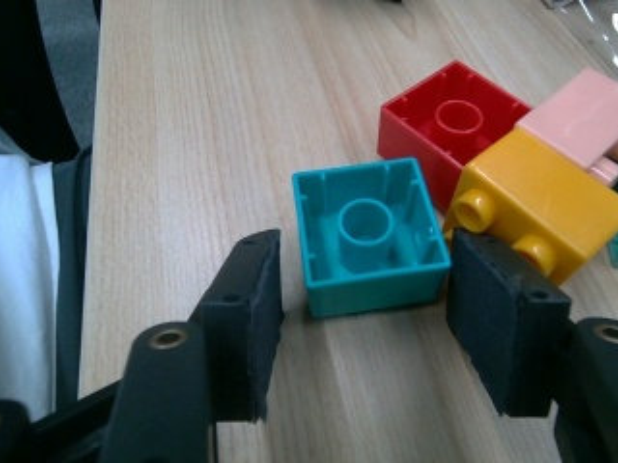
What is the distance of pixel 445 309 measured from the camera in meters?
0.107

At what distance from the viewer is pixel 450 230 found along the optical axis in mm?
95

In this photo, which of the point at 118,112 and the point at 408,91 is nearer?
the point at 408,91

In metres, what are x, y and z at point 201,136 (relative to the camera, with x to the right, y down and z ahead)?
(-0.037, -0.033, 0.147)

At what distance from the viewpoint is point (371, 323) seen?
10.7cm

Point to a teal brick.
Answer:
(367, 232)

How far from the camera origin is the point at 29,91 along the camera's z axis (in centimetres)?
32.7

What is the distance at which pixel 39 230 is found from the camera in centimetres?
19.5

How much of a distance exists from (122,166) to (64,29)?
4.054 feet

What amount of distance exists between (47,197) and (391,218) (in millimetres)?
191

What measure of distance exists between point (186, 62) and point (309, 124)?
0.061 m

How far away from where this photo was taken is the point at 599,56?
0.153m

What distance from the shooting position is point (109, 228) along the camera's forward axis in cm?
13.0

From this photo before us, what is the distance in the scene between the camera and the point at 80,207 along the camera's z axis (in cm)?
20.4

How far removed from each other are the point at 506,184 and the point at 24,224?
0.199m

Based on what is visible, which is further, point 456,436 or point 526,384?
point 456,436

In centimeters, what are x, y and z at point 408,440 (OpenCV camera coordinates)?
(2.2, 4.7, 9.3)

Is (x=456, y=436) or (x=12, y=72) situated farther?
(x=12, y=72)
